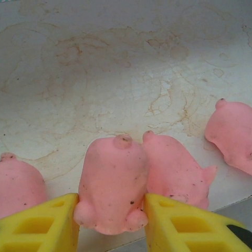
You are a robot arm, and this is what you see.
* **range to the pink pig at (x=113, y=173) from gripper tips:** 2.4 cm
